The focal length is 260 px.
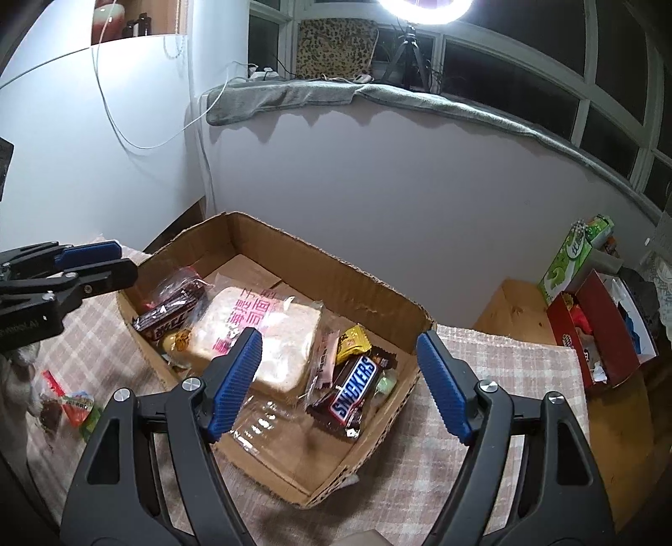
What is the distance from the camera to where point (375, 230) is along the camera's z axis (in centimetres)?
68.0

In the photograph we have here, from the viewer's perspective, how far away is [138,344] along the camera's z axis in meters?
0.14

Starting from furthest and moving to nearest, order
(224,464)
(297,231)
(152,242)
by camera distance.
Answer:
(297,231), (152,242), (224,464)

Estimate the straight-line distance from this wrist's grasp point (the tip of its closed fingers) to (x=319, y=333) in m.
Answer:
0.08

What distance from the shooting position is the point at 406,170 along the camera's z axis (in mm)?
558

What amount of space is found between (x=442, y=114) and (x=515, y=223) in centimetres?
34.3

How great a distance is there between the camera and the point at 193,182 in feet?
2.17

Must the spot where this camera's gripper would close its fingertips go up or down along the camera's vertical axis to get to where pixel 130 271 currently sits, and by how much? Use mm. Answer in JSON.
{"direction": "up", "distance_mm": 33}

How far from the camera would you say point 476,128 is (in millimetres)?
453

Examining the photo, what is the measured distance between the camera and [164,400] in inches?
2.47

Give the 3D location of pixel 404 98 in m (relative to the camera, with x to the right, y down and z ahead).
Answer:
(0.142, -0.355, 0.452)

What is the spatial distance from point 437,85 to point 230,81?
3.047 ft

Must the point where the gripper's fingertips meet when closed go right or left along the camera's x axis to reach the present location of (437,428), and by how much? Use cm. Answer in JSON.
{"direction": "right", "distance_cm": 8.3}

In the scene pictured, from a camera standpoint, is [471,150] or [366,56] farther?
[366,56]

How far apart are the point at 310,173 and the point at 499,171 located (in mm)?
465

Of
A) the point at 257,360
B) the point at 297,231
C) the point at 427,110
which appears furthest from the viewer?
the point at 297,231

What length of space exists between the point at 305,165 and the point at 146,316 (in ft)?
1.74

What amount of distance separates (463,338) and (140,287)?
0.34 meters

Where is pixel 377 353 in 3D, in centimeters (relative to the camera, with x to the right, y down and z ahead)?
(3.4, 7.4, 20.7)

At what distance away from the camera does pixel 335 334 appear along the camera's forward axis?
0.21m

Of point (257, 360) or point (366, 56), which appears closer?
point (257, 360)

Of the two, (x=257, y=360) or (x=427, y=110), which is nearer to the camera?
(x=257, y=360)

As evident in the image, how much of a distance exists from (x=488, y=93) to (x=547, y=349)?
1.25 m

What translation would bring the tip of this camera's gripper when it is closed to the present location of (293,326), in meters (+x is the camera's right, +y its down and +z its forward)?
(-0.035, 0.011, 0.069)

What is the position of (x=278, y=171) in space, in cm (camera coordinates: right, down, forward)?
(-15.3, -24.6, 63.2)

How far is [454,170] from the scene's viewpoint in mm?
529

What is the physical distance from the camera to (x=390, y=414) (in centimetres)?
13.7
